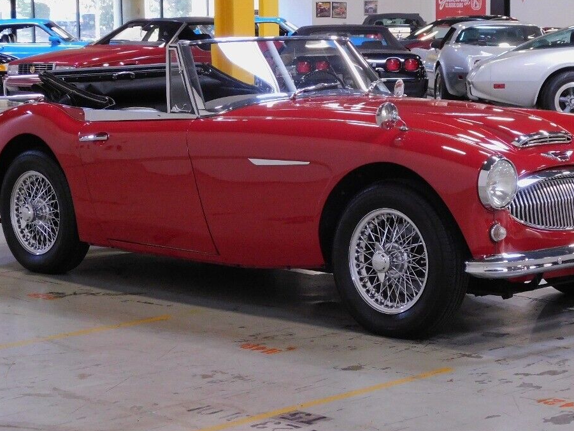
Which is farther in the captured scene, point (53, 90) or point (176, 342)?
point (53, 90)

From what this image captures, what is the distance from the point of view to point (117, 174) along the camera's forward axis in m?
6.05

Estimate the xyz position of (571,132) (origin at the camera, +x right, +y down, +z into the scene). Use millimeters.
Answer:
(1314, -384, 5298)

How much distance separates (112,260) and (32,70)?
9.09 meters

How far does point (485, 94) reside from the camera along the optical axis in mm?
14798

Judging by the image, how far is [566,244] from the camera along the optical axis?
16.3ft

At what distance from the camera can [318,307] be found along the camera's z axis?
18.8 ft

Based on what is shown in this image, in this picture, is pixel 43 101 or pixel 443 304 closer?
pixel 443 304

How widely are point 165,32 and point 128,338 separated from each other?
12323 millimetres

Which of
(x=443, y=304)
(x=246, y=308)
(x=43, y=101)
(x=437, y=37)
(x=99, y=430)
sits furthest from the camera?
(x=437, y=37)

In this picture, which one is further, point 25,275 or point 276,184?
point 25,275

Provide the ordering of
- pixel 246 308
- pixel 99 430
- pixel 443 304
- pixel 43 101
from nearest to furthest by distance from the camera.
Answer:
pixel 99 430
pixel 443 304
pixel 246 308
pixel 43 101

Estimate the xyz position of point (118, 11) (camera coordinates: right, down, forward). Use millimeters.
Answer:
(-4854, -5876, 33314)

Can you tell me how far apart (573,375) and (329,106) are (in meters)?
1.80

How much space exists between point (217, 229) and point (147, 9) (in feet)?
92.9

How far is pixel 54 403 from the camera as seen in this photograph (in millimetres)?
4262

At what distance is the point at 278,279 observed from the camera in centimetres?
644

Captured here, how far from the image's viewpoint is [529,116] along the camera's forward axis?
5.38 meters

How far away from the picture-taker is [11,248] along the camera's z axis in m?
6.78

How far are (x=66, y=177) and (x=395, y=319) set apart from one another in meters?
2.27

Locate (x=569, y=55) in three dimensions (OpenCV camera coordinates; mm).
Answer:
(3554, -2018, 14416)

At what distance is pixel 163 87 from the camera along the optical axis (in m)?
7.39

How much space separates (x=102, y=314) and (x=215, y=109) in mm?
1157
